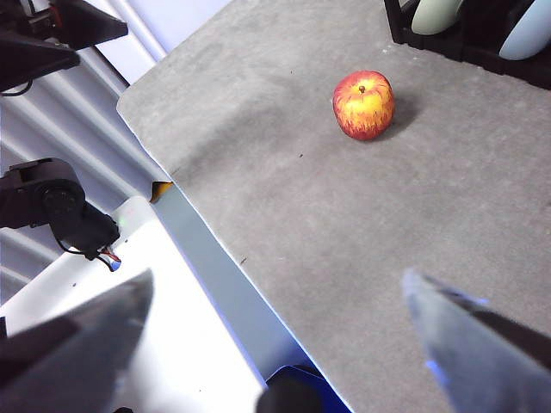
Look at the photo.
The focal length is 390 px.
Q1. How far does the hand have to reach forward to get level with the apple @ [363, 103], in m? Answer in a sentence.
A1. For the fingertips to be even with the apple @ [363, 103], the arm must advance 0.324 m.

Q2. Which way is the apple @ [363, 103], left or right of the gripper jaws? Answer in a sentence.
A2. With the gripper as reference, the apple @ [363, 103] sits to the right.

Q3. Per the end effector's camera, does it need to go up or down to point at the apple @ [363, 103]? Answer in a sentence.
A3. For the fingers to point right at the apple @ [363, 103], the wrist-cam view says move up.

